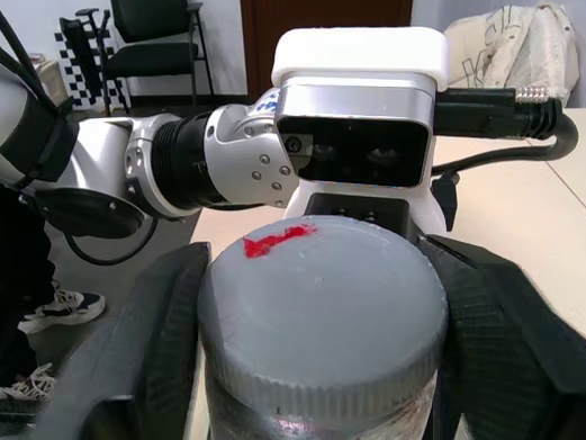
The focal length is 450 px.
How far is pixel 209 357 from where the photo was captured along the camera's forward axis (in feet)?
0.258

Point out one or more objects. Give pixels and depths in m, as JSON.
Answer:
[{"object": "lid", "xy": [323, 317], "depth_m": 0.078}]

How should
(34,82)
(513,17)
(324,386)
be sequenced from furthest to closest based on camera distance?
1. (513,17)
2. (34,82)
3. (324,386)

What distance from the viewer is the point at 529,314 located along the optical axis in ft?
0.217

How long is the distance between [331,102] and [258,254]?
0.177 feet

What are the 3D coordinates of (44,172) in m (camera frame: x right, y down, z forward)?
(-0.144, -0.027, 0.253)

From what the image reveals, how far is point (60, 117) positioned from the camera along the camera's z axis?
26.2cm

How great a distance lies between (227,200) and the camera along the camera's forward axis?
10.52 inches

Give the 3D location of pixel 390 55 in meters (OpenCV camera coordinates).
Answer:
(0.027, -0.046, 0.125)

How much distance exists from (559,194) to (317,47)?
1.443 feet

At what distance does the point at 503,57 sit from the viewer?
1.125m

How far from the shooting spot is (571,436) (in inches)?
2.43

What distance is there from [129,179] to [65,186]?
3.7cm

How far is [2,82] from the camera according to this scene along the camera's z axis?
226 millimetres

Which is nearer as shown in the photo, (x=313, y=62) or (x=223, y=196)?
(x=313, y=62)

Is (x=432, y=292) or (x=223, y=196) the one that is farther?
(x=223, y=196)

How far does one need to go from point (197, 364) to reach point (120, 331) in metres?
0.021

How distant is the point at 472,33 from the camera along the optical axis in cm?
124.7
